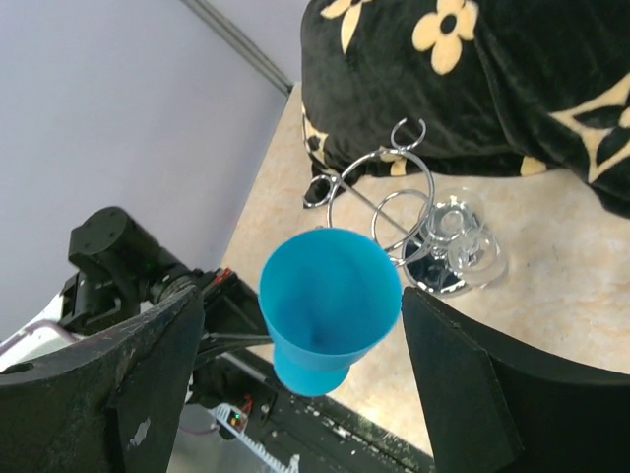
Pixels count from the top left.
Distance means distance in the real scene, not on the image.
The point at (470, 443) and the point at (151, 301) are 15.5 inches apart.
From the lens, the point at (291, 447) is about 27.0 inches away.
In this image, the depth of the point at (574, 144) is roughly 19.0 inches.
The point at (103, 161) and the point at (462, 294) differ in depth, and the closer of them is the point at (462, 294).
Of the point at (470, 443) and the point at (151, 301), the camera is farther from the point at (151, 301).
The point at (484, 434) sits 3.2 inches from the camera.
